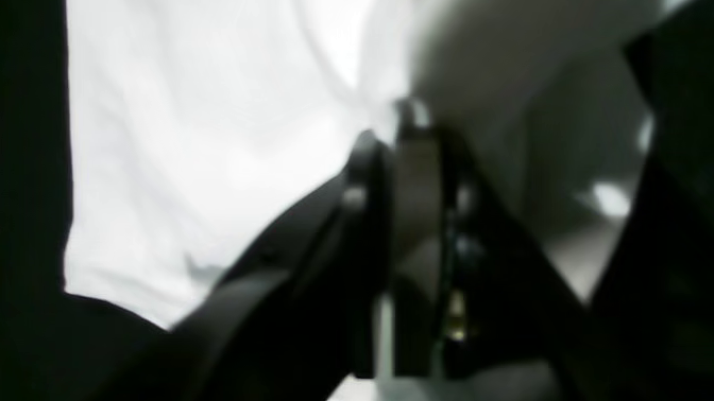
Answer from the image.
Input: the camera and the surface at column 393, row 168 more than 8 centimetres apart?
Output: yes
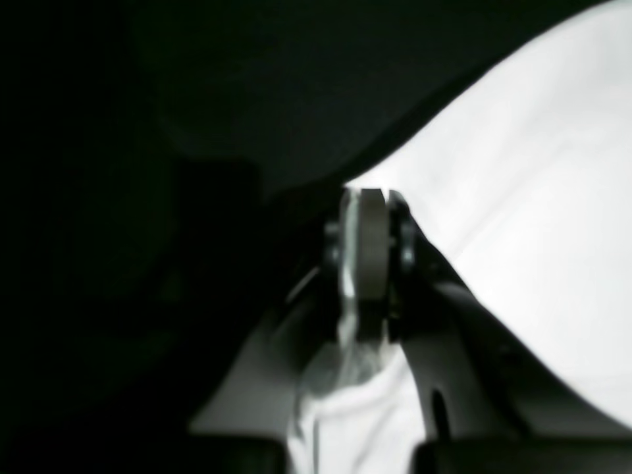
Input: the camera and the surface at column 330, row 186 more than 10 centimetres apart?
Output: yes
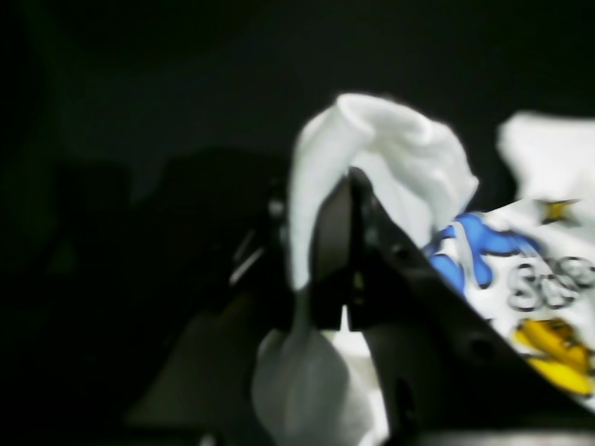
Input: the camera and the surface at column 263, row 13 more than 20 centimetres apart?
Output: yes
